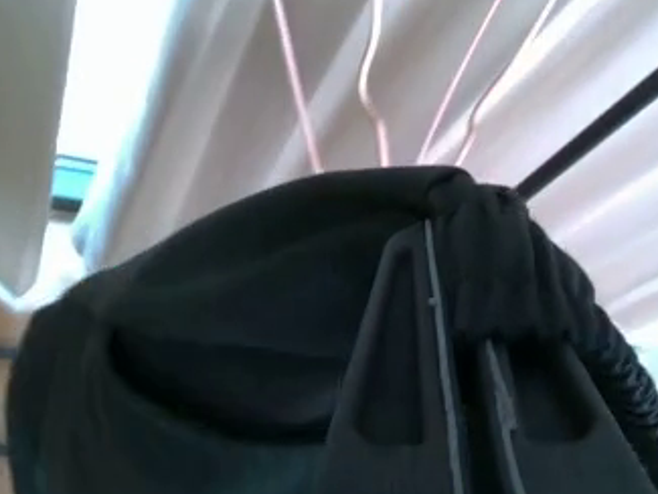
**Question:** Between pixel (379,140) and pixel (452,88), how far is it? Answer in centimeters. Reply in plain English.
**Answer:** The real-world distance between pixel (452,88) and pixel (379,140) is approximately 14.6 cm.

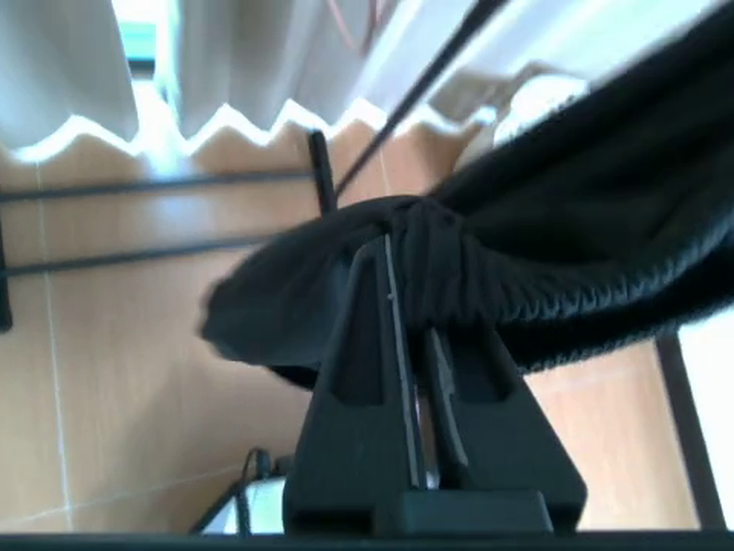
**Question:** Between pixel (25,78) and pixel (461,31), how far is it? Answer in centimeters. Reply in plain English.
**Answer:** The real-world distance between pixel (461,31) and pixel (25,78) is approximately 80.8 cm.

